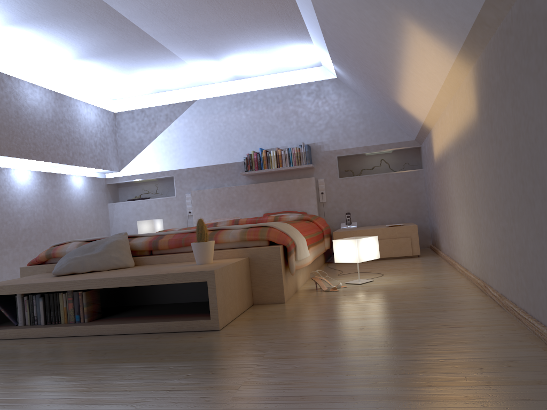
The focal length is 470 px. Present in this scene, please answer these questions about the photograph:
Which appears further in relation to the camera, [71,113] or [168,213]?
[168,213]

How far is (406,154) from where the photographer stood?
6.02 m

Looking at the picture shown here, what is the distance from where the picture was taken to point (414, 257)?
4.84 metres

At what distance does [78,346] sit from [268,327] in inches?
37.3

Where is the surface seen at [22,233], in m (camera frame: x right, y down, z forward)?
(-2.65, 0.30, 4.99)

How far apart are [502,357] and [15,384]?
178 cm

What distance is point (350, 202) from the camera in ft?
19.3

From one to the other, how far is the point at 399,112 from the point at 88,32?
3135 mm

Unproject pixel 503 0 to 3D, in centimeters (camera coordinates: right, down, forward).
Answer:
(86, -76, 176)

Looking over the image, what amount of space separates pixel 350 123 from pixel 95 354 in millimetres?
4459

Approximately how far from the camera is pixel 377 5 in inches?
109

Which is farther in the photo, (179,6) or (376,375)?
(179,6)

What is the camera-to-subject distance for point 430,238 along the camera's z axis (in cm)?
567

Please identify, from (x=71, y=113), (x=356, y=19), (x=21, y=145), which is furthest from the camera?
(x=71, y=113)

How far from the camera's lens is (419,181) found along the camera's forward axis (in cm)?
570

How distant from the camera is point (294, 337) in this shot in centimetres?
211

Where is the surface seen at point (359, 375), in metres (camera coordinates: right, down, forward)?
(0.28, 0.56, 1.55)

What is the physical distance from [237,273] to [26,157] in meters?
3.24

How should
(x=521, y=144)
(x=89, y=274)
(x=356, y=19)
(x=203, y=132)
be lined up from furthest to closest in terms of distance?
(x=203, y=132) → (x=356, y=19) → (x=89, y=274) → (x=521, y=144)

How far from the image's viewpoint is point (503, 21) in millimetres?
1884

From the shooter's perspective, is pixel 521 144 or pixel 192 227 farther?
pixel 192 227

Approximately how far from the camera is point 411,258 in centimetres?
475

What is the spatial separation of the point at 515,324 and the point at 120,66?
4.74 meters
